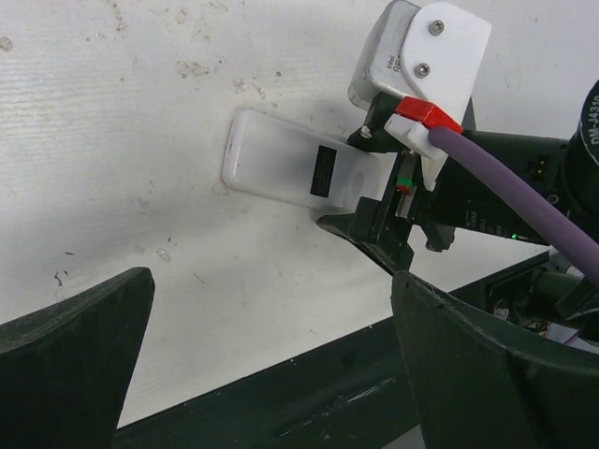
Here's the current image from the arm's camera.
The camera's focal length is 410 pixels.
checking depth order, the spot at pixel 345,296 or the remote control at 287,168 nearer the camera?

remote control at 287,168

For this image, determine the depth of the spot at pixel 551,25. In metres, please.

0.487

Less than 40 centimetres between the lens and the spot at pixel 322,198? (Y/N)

Y

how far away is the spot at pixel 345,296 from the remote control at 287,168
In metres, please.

0.132

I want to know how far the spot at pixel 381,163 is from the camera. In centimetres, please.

35.5

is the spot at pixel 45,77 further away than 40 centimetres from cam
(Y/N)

N

